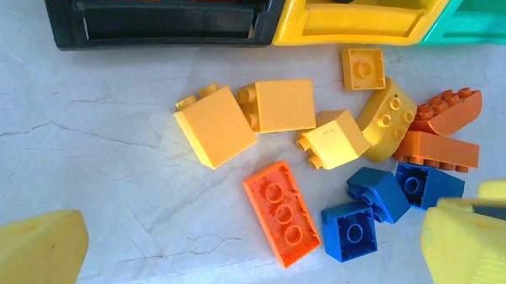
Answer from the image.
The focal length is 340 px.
[request] A vertical partition drawn in the image halfway between the orange lego seen at 273,192 and the orange brick seen at 421,147 splits the picture in two. Which part holds the orange brick seen at 421,147: left or right?
1: left
2: right
[reply] 2
[request] Filling the blank in 'the orange brick seen at 421,147 is to the ___ of the orange lego seen at 273,192', which word makes it false, right or left?
1: left
2: right
[reply] 1
[request] Ranked by vertical place in the image, with rank 1 nearest the top edge, which of the orange brick seen at 421,147 or the orange lego seen at 273,192 has the lower-numbered rank?
1: the orange lego
2: the orange brick
[reply] 2
